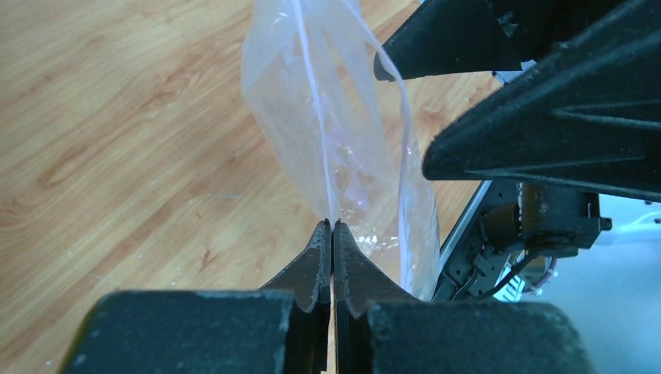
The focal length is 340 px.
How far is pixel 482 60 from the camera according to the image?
0.150 m

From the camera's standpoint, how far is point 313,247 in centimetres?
10.9

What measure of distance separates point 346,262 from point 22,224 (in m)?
0.344

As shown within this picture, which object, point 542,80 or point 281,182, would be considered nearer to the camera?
point 542,80

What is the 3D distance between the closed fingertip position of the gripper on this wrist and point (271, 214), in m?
0.235

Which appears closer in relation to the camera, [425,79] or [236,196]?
[236,196]

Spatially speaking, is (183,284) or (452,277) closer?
(183,284)

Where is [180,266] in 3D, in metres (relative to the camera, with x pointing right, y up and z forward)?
(-0.153, -0.076, 0.330)

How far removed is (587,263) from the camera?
516 mm

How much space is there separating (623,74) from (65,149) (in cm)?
40.9

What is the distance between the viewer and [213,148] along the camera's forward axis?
371 mm

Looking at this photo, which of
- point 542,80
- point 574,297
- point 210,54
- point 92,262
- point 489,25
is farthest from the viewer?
point 574,297

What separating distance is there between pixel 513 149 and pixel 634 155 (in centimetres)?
4.1

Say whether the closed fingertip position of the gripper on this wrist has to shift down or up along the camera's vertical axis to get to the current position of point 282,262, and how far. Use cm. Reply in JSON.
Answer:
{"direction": "down", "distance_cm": 6.1}

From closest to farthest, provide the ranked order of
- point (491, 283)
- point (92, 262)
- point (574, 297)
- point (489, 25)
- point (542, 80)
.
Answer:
point (542, 80)
point (489, 25)
point (92, 262)
point (491, 283)
point (574, 297)

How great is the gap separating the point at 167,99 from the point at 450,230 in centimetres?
38.3

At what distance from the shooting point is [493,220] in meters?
0.435

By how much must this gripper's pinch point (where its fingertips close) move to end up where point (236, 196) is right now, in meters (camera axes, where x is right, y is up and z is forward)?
(-0.107, 0.010, 0.216)

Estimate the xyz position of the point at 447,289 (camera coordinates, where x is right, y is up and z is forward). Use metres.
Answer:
(0.139, -0.125, 0.421)

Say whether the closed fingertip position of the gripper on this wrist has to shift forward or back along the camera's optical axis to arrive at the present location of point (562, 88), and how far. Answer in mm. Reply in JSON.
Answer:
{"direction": "back", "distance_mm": 67}

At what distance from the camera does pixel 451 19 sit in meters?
0.133

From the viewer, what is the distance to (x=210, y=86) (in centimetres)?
38.9

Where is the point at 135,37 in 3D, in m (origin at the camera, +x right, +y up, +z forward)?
(-0.225, 0.171, 0.373)

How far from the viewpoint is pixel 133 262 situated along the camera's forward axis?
1.039ft

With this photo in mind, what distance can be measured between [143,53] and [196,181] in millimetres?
160

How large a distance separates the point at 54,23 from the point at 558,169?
1.537 ft

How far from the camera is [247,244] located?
14.05 inches
